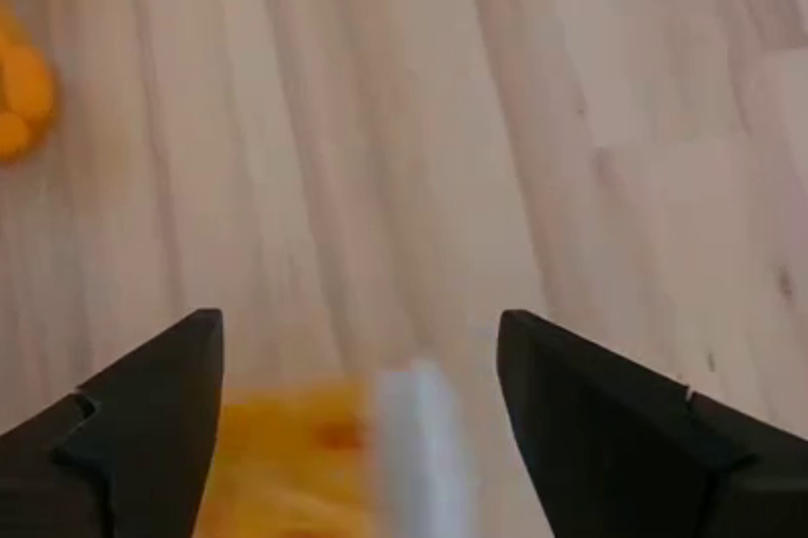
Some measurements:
1. Straight-line distance, gripper fingertips to the orange medicine bottle located at (280, 460)? Round it.
7 cm
